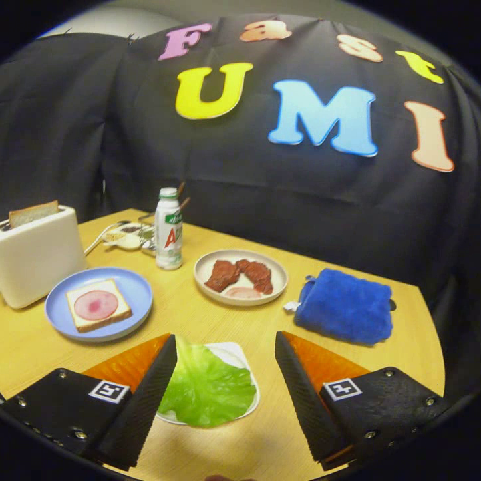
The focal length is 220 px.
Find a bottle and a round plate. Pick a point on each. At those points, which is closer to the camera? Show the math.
Bottle: at (168, 212), depth ~ 44.7 cm
Round plate: at (233, 254), depth ~ 58.2 cm
Compare the depths: 44.7 < 58.2
Closer to the camera: bottle
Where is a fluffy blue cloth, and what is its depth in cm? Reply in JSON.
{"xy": [343, 309], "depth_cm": 33.0}
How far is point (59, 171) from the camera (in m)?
0.752
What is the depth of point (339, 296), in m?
0.355
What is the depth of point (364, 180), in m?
0.570
